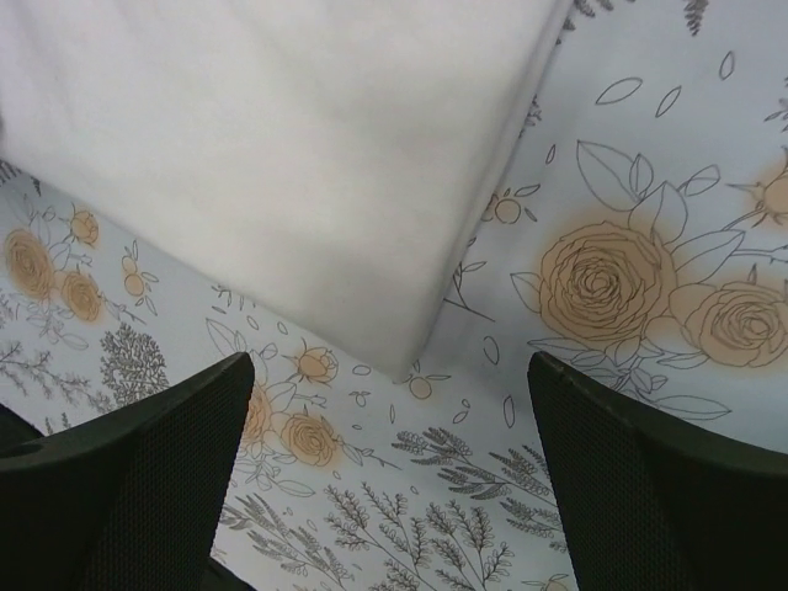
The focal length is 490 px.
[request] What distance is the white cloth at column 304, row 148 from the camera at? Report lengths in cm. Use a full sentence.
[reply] From the lens, the white cloth at column 304, row 148 is about 16.2 cm away.
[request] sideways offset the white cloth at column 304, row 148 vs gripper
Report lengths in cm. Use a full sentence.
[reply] The off-center distance of the white cloth at column 304, row 148 from the gripper centerline is 2.9 cm to the left.
